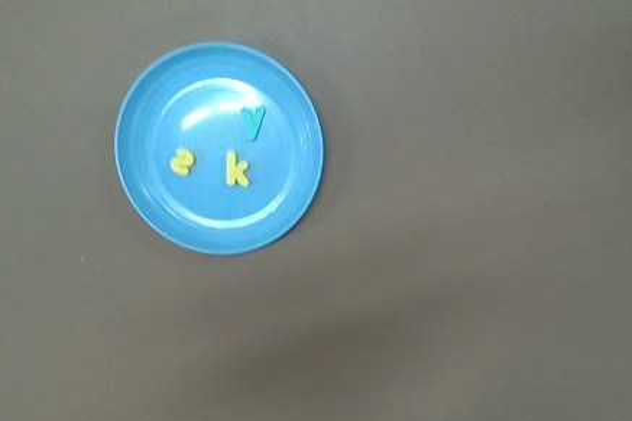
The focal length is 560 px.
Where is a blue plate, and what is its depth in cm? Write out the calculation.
Location: (217, 126)
Edges: (219, 42), (219, 253)
Size in the image = 253 - 42 = 211 px
True size ~ 19.9 cm
Distance from the camera = focal length * true size / size in the image = 560 * 19.9 / 211 = 52.8 cm
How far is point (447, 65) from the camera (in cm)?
54.3
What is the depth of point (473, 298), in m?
0.595
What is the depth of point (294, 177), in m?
0.552
